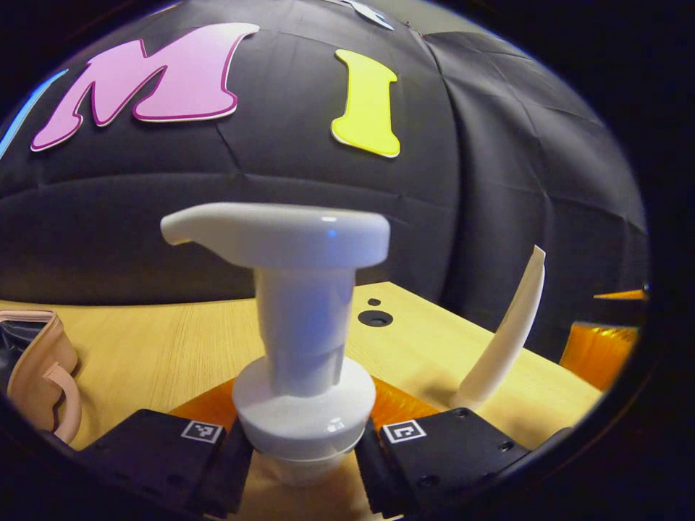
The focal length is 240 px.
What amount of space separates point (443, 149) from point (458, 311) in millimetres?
492

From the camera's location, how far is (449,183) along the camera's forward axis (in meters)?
0.51

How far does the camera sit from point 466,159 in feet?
1.68

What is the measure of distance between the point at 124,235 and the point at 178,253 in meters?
0.09

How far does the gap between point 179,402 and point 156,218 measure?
26.3 cm

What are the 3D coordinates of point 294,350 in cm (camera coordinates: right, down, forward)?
(-1.4, 3.0, 6.1)

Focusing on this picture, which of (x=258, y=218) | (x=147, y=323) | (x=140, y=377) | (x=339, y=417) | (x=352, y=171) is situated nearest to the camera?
(x=258, y=218)

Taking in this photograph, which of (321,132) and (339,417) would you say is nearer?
(339,417)

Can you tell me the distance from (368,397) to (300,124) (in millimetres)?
367

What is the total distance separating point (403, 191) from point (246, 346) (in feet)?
1.34

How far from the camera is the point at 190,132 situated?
205 mm

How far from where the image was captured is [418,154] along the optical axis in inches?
16.95

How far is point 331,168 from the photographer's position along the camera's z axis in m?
0.34

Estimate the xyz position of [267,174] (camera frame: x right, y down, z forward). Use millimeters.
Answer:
(-107, -139, 288)

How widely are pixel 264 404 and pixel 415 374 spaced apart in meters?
0.21

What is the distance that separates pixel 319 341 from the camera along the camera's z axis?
0.201ft

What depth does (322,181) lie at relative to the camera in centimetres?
33.8

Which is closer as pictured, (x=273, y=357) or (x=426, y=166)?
(x=273, y=357)

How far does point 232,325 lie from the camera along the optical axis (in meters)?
0.28

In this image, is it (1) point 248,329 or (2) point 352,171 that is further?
(2) point 352,171

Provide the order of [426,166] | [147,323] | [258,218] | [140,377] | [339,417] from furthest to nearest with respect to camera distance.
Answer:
[426,166] → [147,323] → [140,377] → [339,417] → [258,218]

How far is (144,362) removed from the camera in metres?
0.16

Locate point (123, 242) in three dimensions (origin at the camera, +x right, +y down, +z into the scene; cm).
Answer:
(-31.1, -3.2, 21.1)
